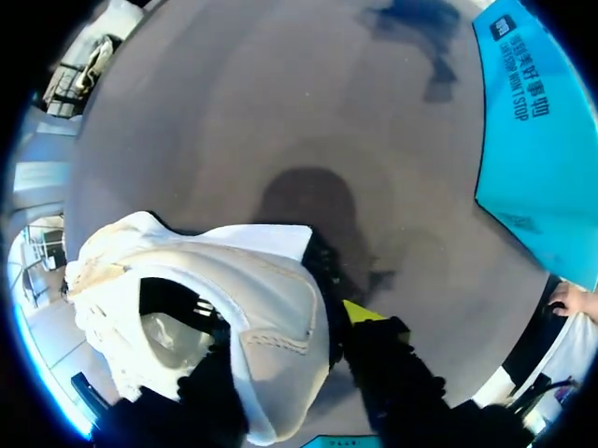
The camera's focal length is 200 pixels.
Question: What's the depth to the shoe at 271,300? In centimeters, please. Return JSON.
Answer: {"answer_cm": 7.0}

Question: camera-to-spot at pixel 432,220 minus camera-to-spot at pixel 269,302? In centimeters, please. Return JSON.
Answer: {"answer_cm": 7.1}

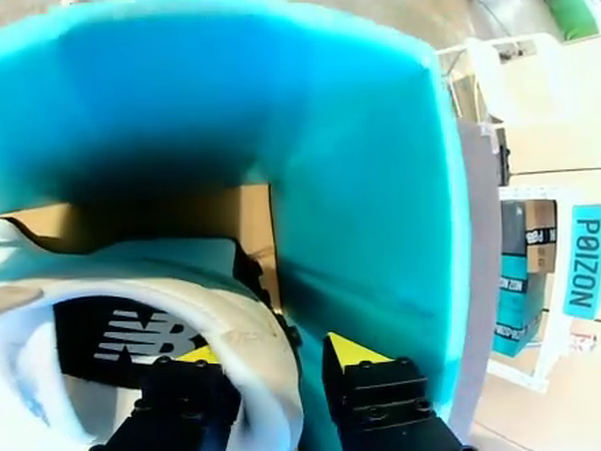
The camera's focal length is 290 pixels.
Question: What's the depth to the teal box wall at 374,168? In centimeters, please. Return JSON.
Answer: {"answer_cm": 8.7}

Question: camera-to-spot at pixel 242,156 minus camera-to-spot at pixel 450,189? In centimeters, please. Return JSON.
Answer: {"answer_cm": 5.5}

